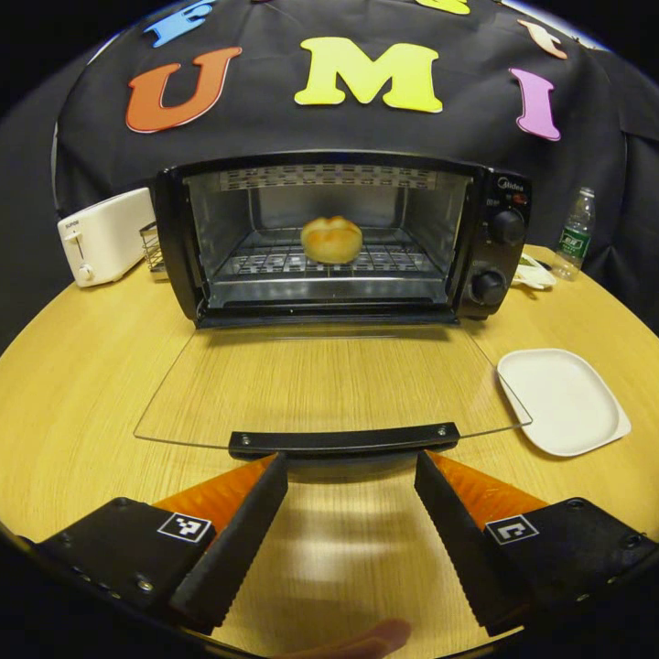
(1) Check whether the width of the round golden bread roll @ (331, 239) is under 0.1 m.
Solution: yes
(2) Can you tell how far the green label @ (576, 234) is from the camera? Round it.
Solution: about 37 cm
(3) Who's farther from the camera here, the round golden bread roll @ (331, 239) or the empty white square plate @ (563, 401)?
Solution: the round golden bread roll
